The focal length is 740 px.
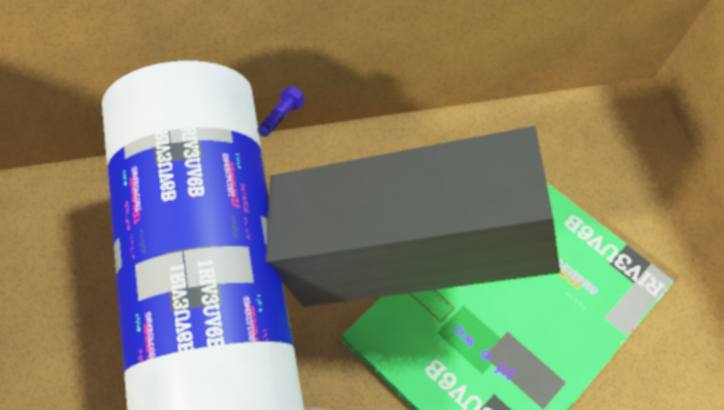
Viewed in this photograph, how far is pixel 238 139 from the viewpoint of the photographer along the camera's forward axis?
39.7cm

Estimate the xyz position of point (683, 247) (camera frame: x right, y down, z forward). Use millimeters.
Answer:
(227, 30, 553)

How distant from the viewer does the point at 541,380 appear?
48.4cm

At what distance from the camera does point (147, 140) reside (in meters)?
0.380

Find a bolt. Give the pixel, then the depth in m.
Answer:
(287, 104), 0.434 m

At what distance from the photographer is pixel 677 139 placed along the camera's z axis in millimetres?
599

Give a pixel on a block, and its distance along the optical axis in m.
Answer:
[414,220], 0.369 m

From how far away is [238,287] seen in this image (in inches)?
14.19

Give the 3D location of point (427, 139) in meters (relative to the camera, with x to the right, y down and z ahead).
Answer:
(0.049, -0.050, 0.574)

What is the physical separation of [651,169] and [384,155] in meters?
0.279

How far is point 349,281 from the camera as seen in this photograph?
40.1 centimetres

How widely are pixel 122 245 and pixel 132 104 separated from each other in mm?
76

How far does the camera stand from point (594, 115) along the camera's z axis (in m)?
0.602

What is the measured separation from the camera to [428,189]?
37.6 cm

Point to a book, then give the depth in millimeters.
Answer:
(511, 344), 493 millimeters

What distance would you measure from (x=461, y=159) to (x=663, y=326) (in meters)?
0.232
